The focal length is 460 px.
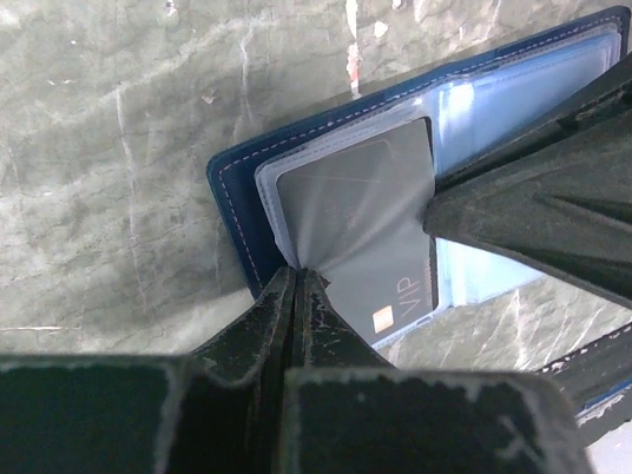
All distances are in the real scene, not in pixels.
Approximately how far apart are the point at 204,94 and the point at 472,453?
11.1 centimetres

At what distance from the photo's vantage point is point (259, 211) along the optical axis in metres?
0.14

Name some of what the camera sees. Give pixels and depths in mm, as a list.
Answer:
- grey credit card (370, 212): 146 mm

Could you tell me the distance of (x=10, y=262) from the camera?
119mm

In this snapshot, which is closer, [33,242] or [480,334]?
[33,242]

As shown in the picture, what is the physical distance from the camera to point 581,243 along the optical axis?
13.4 centimetres

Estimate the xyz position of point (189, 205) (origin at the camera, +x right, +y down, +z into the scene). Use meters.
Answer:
(-0.036, -0.009, 0.133)

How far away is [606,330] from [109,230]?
0.955ft

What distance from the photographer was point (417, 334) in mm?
205

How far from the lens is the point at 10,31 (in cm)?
9.8

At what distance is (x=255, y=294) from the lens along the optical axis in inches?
5.97

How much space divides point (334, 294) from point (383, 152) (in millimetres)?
49

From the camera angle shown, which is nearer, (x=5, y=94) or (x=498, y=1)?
(x=5, y=94)

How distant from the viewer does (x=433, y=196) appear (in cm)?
15.2

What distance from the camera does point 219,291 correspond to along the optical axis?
0.15m

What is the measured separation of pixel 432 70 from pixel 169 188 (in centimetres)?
9.0

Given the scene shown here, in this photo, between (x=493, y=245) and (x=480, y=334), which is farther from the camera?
(x=480, y=334)

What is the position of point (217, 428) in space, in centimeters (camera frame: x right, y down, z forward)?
(-1.0, 1.9, 4.7)
